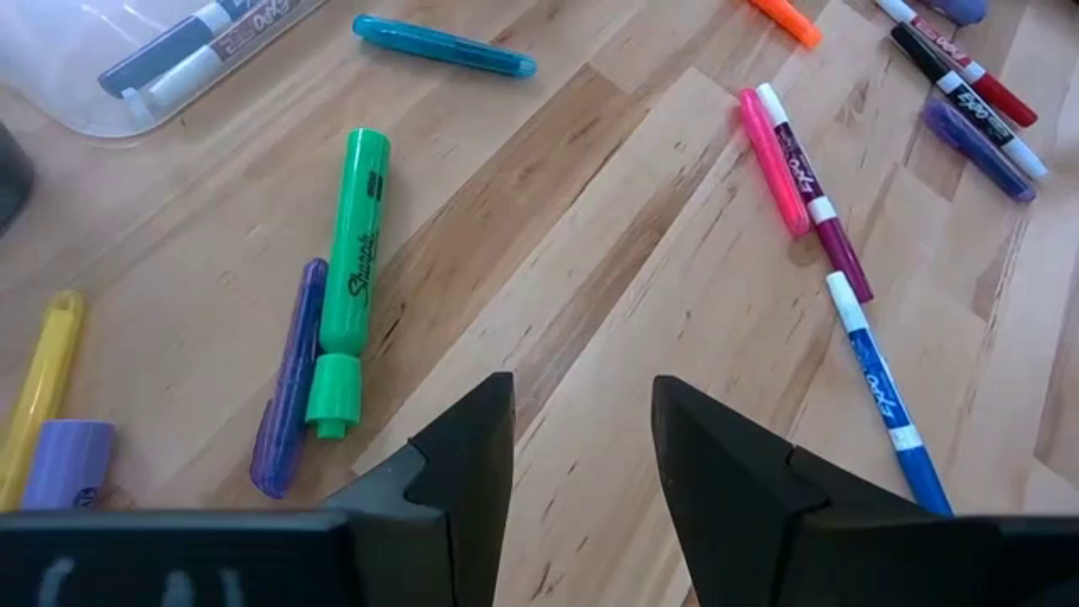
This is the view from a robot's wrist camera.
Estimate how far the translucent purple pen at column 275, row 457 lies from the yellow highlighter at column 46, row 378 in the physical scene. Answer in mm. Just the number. 79
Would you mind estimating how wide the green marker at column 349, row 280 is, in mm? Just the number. 16
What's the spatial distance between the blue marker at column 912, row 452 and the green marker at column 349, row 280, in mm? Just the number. 257
